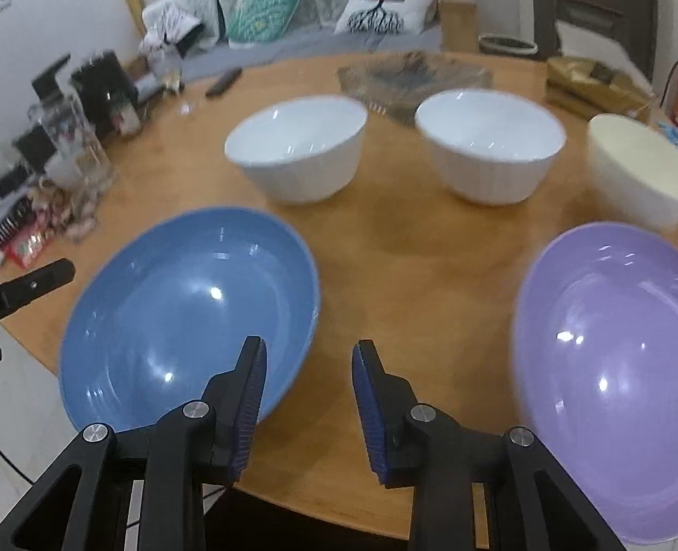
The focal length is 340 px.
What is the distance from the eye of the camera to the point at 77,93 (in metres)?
0.459

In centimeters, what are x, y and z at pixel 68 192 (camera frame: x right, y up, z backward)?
(-44.5, 13.6, -41.4)

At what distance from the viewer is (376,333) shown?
195 millimetres

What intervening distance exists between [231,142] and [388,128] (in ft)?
0.579

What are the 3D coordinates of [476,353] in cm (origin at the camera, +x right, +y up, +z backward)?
(7.8, -4.4, -17.6)

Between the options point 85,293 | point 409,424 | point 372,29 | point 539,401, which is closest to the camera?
point 409,424

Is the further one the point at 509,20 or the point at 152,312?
the point at 509,20

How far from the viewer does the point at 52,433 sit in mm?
706

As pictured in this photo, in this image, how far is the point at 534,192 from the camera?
248mm

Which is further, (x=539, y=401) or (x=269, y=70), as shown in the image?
(x=269, y=70)

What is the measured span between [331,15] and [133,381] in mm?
1734

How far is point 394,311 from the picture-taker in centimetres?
20.3

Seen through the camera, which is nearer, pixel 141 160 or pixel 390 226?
pixel 390 226

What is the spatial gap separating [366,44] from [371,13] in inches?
9.29

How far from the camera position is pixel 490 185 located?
0.685ft

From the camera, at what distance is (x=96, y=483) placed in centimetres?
4.5

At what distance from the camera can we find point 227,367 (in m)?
0.191

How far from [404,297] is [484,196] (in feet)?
0.317

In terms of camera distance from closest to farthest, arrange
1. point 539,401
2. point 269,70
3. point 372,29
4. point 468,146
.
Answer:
point 539,401 → point 468,146 → point 269,70 → point 372,29

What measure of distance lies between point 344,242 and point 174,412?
188 mm

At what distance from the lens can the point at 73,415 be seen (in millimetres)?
150

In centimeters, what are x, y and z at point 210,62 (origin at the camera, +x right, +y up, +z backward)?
(-59.1, 102.2, -128.8)

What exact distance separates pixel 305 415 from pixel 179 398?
0.082 m
